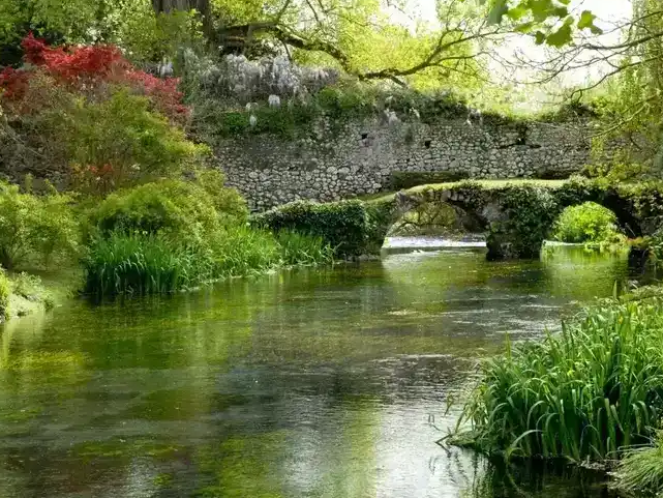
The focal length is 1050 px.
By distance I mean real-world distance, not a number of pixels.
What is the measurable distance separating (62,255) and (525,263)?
1149 centimetres

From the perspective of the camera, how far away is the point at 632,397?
762 centimetres

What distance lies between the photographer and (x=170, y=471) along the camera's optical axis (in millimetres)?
7592

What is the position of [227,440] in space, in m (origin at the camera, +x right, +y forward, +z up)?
(-0.85, 8.52, -1.55)

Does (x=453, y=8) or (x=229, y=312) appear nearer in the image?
(x=229, y=312)

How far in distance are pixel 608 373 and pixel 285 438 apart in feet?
8.61

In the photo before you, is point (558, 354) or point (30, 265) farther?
point (30, 265)

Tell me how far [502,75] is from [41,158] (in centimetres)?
1307

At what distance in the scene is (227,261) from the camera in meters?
23.3

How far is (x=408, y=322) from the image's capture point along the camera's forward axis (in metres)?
15.4

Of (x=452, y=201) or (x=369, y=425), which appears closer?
(x=369, y=425)

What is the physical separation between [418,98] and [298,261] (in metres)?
8.48

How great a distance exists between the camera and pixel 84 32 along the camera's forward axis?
3269 centimetres

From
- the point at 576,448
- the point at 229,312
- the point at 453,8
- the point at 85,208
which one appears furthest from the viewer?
the point at 453,8

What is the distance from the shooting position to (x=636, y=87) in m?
14.8

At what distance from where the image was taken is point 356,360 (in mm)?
12173

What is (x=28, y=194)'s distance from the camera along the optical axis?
2046 centimetres

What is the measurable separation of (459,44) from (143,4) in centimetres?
1080

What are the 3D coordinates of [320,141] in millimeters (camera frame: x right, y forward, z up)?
(-351, 32408, 3323)

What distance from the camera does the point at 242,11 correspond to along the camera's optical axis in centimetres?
3288

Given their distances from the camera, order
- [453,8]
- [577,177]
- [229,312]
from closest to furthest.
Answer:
[229,312] < [577,177] < [453,8]

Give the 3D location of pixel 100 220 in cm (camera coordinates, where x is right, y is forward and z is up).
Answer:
(-459, 2098, 58)

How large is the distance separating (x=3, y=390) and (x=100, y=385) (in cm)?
96
